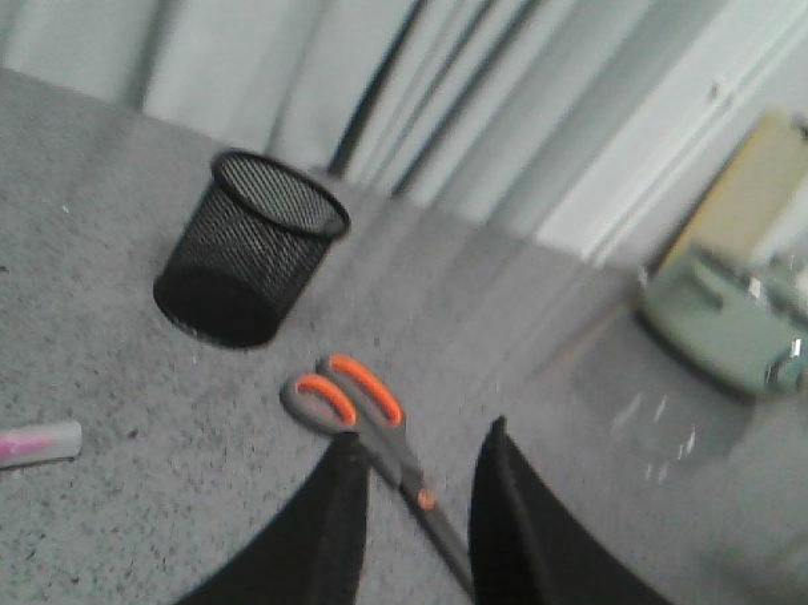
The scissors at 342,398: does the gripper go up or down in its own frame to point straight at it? down
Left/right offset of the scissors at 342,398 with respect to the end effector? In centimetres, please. 4.7 to the left
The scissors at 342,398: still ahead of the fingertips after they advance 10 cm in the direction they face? Yes.
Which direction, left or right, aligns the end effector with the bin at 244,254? left
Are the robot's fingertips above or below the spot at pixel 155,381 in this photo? Below.
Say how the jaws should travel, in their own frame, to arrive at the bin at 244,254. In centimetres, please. 10.0 to the left, 4.0 down, 26.5 forward
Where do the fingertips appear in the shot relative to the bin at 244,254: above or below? Below.
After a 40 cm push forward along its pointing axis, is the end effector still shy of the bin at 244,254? No.
